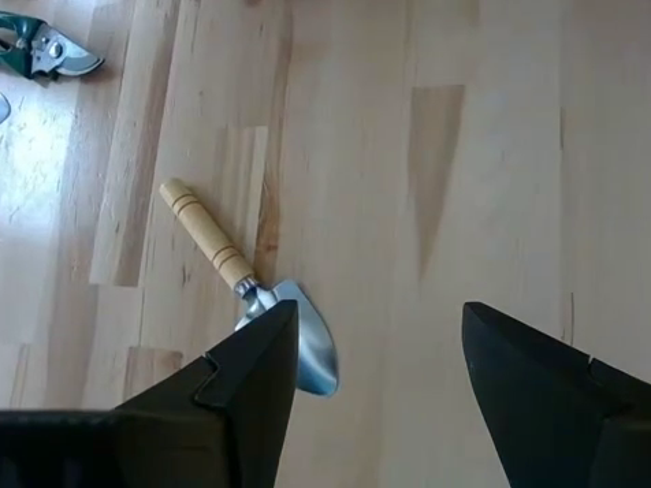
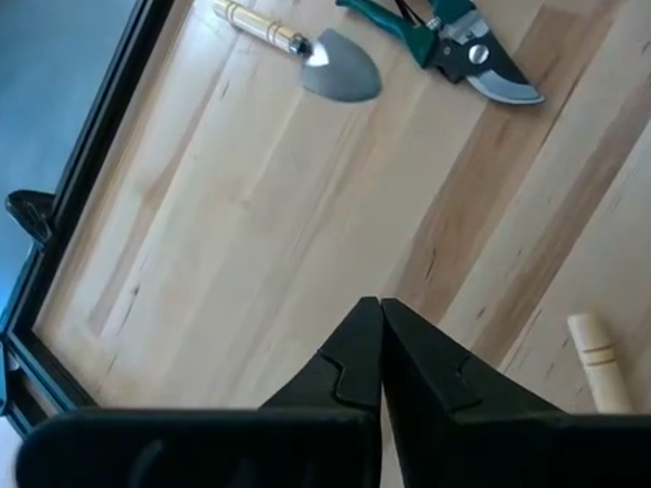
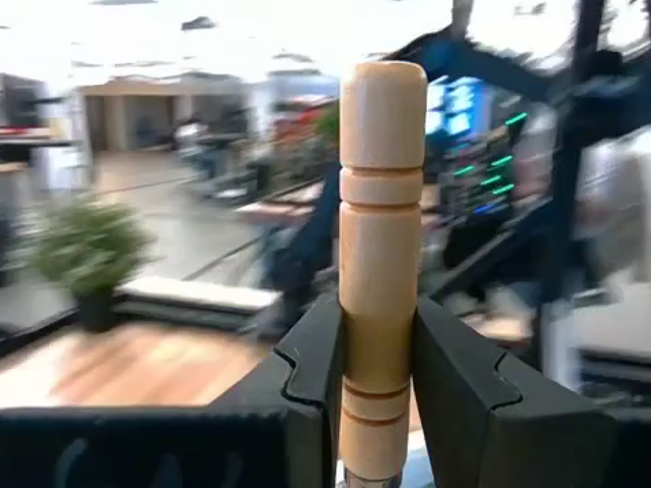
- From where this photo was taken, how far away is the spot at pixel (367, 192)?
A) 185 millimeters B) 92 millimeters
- B
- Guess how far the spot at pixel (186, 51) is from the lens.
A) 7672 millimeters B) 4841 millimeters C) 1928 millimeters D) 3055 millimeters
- B
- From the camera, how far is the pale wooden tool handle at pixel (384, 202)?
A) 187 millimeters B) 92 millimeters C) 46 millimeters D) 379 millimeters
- B
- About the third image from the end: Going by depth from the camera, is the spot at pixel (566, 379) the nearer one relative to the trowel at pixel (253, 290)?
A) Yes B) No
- A
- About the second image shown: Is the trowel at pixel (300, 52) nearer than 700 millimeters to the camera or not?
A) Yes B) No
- A
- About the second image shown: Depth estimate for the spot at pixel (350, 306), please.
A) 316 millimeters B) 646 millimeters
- A
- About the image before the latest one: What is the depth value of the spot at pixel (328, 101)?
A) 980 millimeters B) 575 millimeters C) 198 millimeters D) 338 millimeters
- D
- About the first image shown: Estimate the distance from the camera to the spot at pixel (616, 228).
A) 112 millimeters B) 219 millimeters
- B
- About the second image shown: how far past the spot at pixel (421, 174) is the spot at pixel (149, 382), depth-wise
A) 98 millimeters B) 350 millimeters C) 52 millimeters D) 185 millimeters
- A
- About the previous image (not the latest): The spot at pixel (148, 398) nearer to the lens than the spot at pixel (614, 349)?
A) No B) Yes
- A
